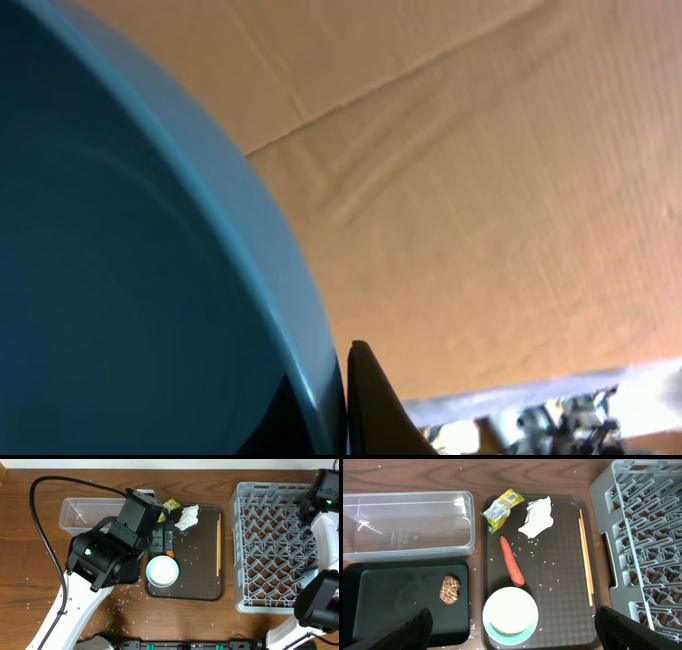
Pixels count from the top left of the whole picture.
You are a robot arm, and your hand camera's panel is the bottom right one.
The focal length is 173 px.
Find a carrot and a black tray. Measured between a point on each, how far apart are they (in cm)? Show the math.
Carrot: pixel (512, 560), depth ≈ 42.6 cm
Black tray: pixel (396, 602), depth ≈ 39.7 cm
Difference across the image ≈ 28.7 cm
Depth difference = 42.6 - 39.7 = 2.9 cm
Straight-line distance = √(difference across the image² + depth difference²) = √(28.7² + 2.9²) = 28.8 cm
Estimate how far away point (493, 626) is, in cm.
38.4
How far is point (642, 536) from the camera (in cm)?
49.3
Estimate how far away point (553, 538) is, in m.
0.472
